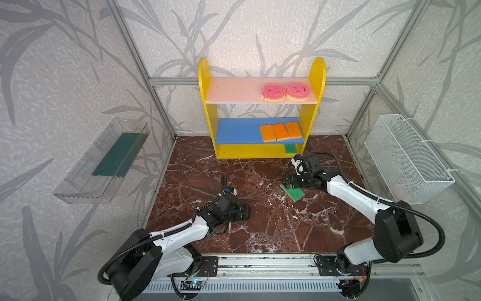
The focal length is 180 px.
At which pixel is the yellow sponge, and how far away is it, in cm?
(268, 134), 104.2 cm
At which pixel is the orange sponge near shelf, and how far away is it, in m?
(293, 131), 1.039 m
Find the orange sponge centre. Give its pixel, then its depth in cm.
(280, 132), 103.8 cm
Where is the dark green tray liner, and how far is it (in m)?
(122, 156), 0.650 m
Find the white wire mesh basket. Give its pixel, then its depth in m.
(415, 172), 0.627 m
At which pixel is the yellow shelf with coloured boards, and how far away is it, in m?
(234, 138), 1.018 m
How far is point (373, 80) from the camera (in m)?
0.958
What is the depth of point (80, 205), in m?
0.617
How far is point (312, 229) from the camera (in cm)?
85.2
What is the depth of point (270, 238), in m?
0.824
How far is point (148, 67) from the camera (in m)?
0.919
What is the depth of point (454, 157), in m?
0.627
